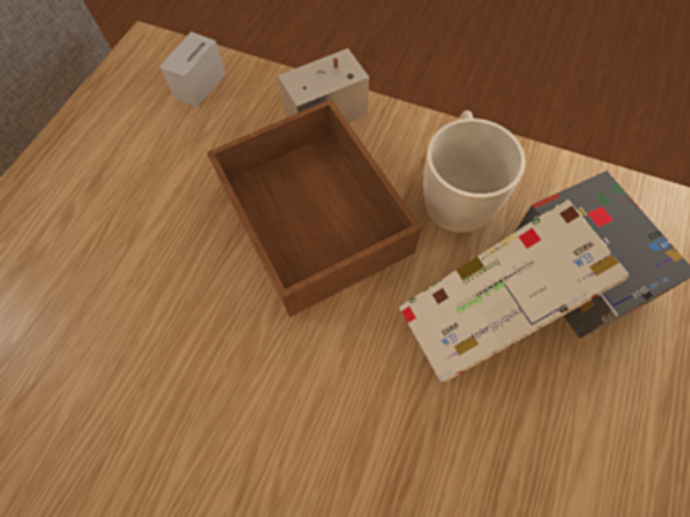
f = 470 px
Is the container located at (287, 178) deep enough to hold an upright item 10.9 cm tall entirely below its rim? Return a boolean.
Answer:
false
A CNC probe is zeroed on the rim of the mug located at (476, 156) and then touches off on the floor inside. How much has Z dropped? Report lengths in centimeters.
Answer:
8.8 cm
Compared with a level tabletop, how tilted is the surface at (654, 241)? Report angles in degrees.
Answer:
0°
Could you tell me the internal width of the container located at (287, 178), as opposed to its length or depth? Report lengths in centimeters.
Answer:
14.8 cm
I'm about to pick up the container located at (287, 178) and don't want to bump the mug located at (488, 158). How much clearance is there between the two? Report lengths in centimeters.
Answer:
3.2 cm
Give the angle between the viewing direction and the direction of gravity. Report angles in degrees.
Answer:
25°
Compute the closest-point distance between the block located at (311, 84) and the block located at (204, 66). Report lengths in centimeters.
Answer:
11.4 cm
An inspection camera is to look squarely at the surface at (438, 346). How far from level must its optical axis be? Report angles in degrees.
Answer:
62°
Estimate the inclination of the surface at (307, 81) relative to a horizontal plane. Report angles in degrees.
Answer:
0°
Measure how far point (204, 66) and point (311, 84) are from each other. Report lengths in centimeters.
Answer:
16.1 cm
